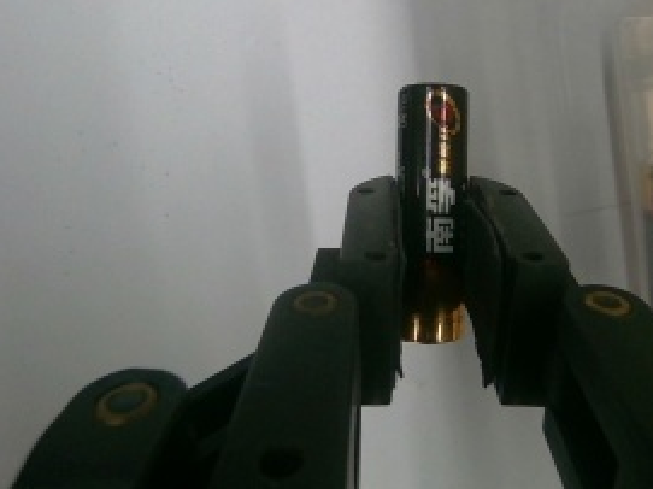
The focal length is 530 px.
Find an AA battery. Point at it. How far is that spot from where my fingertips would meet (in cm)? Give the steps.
Where the fingertips would meet: pixel (430, 239), depth ~ 11.2 cm
AA battery: pixel (430, 102), depth ~ 8.8 cm
Ahead = object depth - fingertip depth = 8.8 - 11.2 = -2.4 cm
Right of the fingertips ~ -0.2 cm
Down from the fingertips ~ -2.4 cm
Total distance = sqrt(ahead**2 + right**2 + down**2) = sqrt((-2.4)**2 + (-0.2)**2 + (-2.4)**2) = 3.4 cm
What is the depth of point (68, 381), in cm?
17.5
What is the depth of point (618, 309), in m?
0.069
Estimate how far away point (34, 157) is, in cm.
17.0
